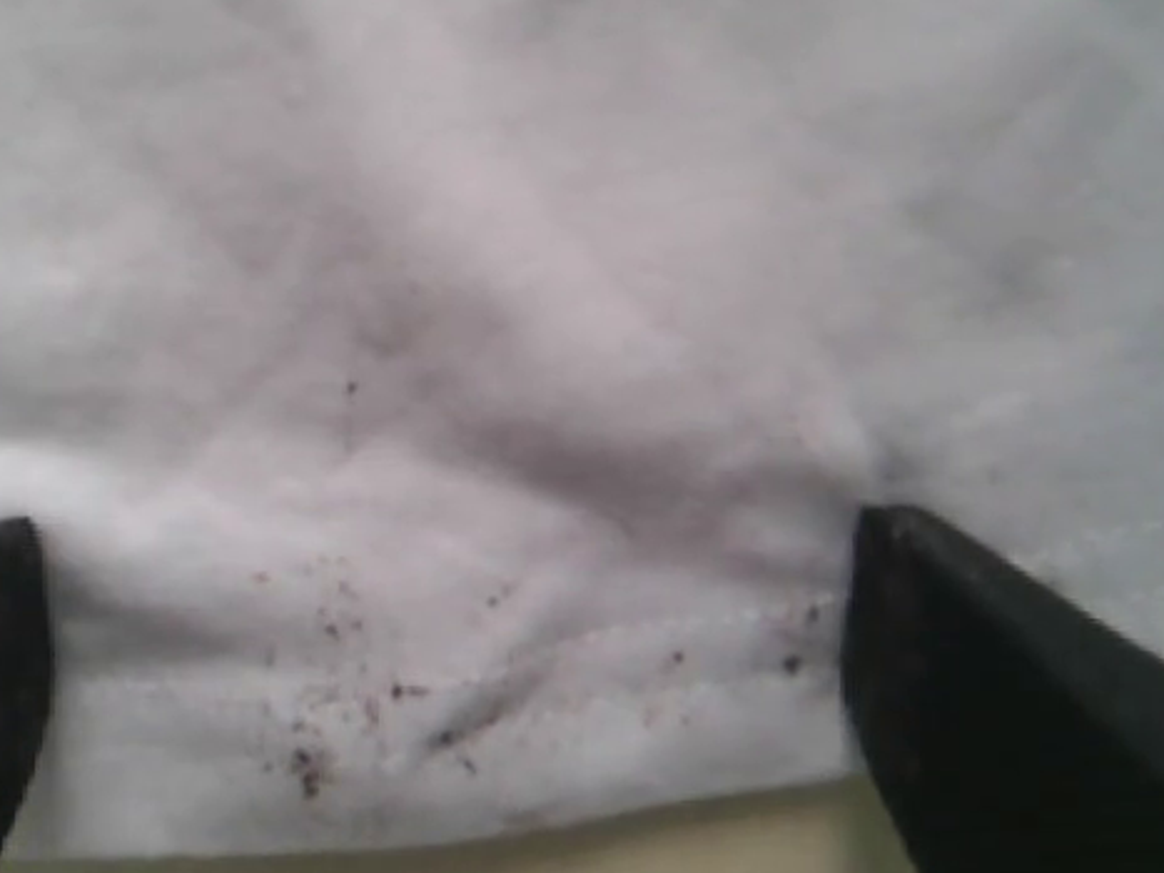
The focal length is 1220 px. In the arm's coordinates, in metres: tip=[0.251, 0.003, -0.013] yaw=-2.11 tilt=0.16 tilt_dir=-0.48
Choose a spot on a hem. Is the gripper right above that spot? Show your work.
Hem: at (395, 734)
Where the gripper would land: (453, 603)
Offset right in the image ≈ -0.006 m
Offset up in the image ≈ -0.013 m
Image right, in the arm's axes = (cos(yaw), sin(yaw)) = (cos(-2.11), sin(-2.11)) = (-0.513, -0.858)
Image up, in the arm's axes = (-sin(yaw), cos(yaw)) = (0.858, -0.513)
Move = offset right × image right + offset up × image up = -0.006 × (-0.513, -0.858) + (-0.013) × (0.858, -0.513) = (-0.008, 0.012) m
New position = tip + move = (0.251, 0.003) + (-0.008, 0.012) = (0.243, 0.015) m
Distance to move = √((-0.008)² + 0.012²) = 0.014 m
Lined up (within 0.02 m)? 0.014 < 0.02, so yes
